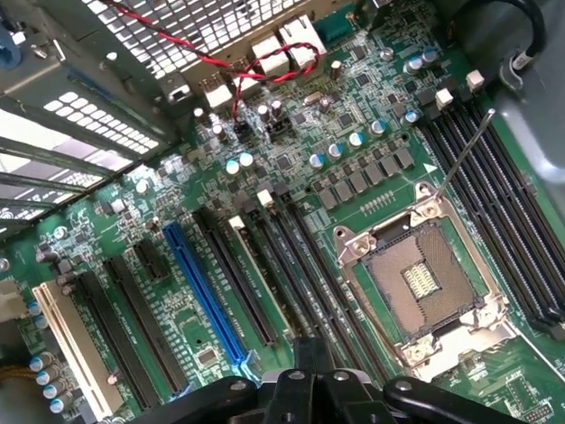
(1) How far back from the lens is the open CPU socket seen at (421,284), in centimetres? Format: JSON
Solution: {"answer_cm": 21.1}
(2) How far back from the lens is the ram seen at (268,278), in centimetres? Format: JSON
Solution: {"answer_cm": 21.0}
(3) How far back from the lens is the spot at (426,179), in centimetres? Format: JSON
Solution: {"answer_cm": 21.4}
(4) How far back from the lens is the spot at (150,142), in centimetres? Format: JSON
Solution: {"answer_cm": 19.8}
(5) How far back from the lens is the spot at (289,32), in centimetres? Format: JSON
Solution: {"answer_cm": 18.9}
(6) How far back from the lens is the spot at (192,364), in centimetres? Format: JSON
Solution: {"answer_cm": 21.4}
